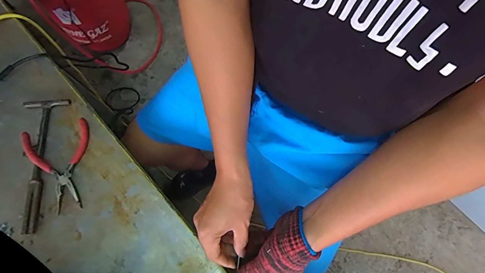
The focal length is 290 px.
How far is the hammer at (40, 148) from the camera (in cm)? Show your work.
Edge pixels: (37, 100), (35, 233)
Real span across the line of sight ≈ 22.0 cm
Apparent span = √((37 − 35)² + (233 − 100)²) = 133 px
Depth = focal length × real span ÷ apparent span = 290 × 22.0 ÷ 133 = 48.0 cm
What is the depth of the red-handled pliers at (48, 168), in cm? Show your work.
Edge pixels: (81, 117), (82, 208)
Real span across the line of sight ≈ 14.8 cm
Apparent span = √((82 − 81)² + (208 − 117)²) = 91 px
Depth = focal length × real span ÷ apparent span = 290 × 14.8 ÷ 91 = 47.2 cm
